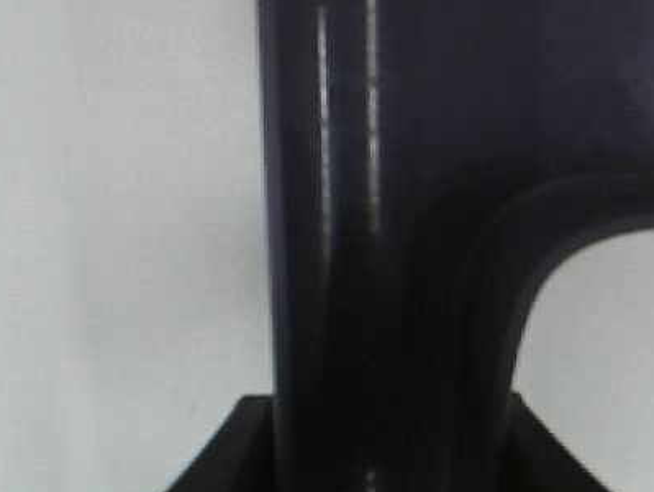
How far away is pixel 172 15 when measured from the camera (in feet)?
0.603

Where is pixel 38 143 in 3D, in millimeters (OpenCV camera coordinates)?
(-66, -23, 190)

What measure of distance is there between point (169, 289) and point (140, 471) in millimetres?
48

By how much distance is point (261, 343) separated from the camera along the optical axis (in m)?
0.200

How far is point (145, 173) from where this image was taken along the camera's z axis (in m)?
0.191

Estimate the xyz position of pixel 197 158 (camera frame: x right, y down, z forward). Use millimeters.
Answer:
(-30, -20, 190)

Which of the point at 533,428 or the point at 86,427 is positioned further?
the point at 86,427

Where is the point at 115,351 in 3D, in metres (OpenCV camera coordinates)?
(-0.051, 0.026, 0.200)

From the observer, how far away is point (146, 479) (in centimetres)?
20.7

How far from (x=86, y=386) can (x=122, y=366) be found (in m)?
0.010

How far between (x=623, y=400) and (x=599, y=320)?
2.2 cm

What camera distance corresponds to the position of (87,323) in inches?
7.83

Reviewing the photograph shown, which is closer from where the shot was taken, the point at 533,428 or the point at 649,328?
the point at 533,428

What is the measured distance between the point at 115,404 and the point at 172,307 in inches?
1.12

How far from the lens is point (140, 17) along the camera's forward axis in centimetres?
18.4

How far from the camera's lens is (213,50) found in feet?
0.608

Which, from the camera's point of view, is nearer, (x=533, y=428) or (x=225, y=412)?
(x=533, y=428)

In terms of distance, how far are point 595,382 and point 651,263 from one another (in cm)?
3.3

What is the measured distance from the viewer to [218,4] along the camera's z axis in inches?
7.21

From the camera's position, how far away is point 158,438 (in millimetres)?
205

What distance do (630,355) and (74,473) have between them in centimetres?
14.2
